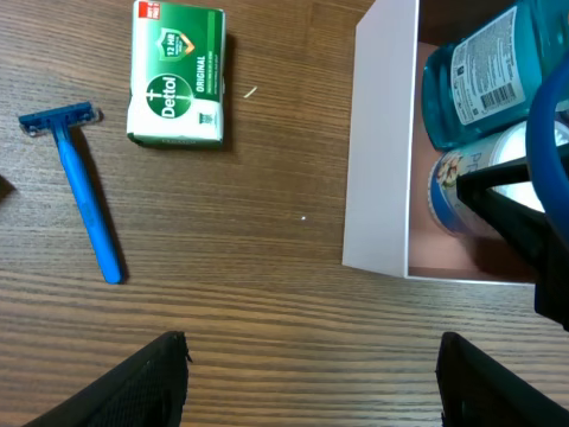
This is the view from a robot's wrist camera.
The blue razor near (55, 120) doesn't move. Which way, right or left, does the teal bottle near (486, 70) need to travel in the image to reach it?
Left.

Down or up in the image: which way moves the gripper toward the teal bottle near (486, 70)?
Up.

